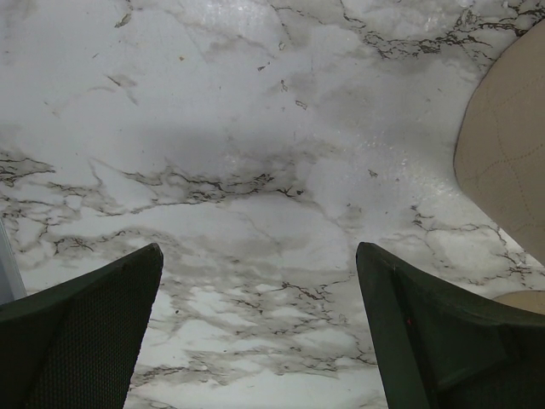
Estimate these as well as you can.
What distance separates the point at (517, 247) from the camera?
=> About 20.0 cm
Let me check the distance from the point at (182, 268) to the point at (419, 61).
=> About 17.6 cm
Could you estimate how far the point at (321, 259) is from the camera?
=> About 20.7 cm
Estimate the camera's range to the point at (444, 239).
=> About 19.8 cm
Estimate the distance from the camera to the point at (478, 267).
=> About 20.7 cm
